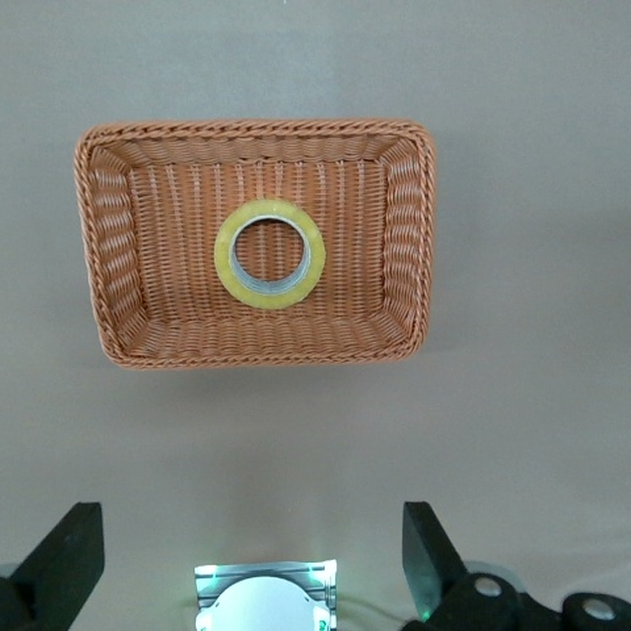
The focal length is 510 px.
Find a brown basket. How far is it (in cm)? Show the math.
Location: (161, 184)
Opposite edges: (85, 245), (431, 240)
Apparent size = √((431 - 85)² + (245 - 240)²) = 346 px
Actual size ≈ 34.0 cm
Depth = focal length · actual size / apparent size = 510 · 34.0 / 346 = 50.1 cm
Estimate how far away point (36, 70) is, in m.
0.501
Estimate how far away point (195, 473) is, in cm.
64.3
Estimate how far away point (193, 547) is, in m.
0.675
